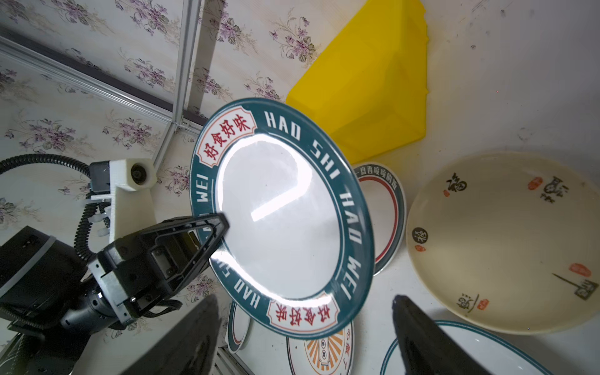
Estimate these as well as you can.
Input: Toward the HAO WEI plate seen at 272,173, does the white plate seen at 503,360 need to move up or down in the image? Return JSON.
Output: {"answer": "up"}
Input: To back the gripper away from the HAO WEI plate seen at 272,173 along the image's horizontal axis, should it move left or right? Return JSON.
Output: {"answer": "right"}
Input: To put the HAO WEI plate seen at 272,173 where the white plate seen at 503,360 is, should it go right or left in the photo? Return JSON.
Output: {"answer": "right"}
